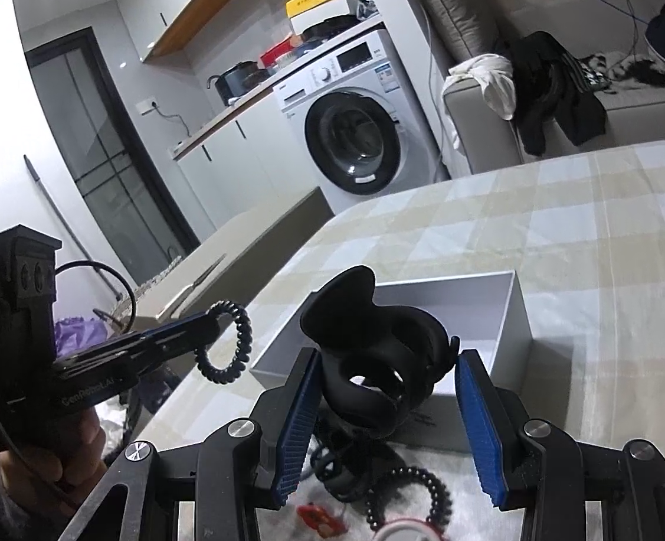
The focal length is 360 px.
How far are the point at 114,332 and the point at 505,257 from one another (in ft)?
4.551

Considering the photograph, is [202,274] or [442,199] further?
[202,274]

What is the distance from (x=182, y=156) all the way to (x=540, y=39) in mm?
2260

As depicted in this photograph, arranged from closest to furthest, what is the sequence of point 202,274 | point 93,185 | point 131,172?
1. point 202,274
2. point 93,185
3. point 131,172

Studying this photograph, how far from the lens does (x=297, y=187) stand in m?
1.950

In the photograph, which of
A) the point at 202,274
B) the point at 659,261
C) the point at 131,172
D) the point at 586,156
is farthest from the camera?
the point at 131,172

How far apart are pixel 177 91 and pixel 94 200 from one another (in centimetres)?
101.6

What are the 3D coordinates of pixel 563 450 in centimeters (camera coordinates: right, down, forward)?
(4.6, 3.8, 5.7)

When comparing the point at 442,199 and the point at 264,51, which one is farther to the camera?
the point at 264,51

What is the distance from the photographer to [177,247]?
2433 mm

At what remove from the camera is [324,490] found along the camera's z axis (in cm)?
22.1

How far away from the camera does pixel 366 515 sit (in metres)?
0.189

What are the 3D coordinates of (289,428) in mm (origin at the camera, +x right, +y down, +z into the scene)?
(-11, 36, 78)

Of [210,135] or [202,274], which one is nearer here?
[202,274]

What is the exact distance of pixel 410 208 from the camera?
1.833ft

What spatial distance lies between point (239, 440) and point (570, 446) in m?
0.070

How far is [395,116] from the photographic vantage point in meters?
1.340

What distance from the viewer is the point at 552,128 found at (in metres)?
0.877

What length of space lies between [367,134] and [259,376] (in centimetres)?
142.3

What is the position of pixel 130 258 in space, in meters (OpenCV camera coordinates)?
(-1.385, -0.069, 2.204)

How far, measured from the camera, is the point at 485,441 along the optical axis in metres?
0.070

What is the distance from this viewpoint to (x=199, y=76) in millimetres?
2421

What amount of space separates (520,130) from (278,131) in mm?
1235
